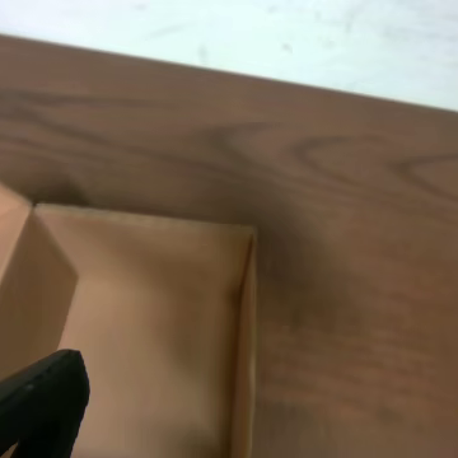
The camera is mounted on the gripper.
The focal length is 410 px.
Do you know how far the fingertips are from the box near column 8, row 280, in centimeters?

About 19.6cm from the box near column 8, row 280.

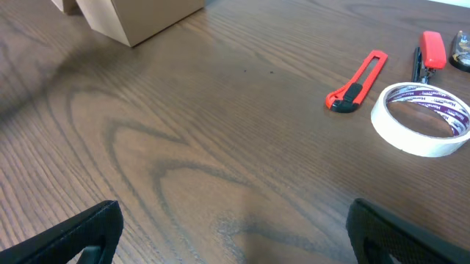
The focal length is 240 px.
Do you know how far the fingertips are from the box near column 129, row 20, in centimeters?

About 39.4cm from the box near column 129, row 20.

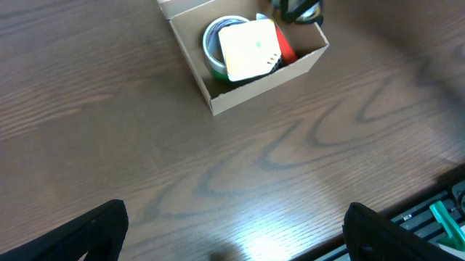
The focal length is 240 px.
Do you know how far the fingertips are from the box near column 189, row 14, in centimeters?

About 33.2cm from the box near column 189, row 14.

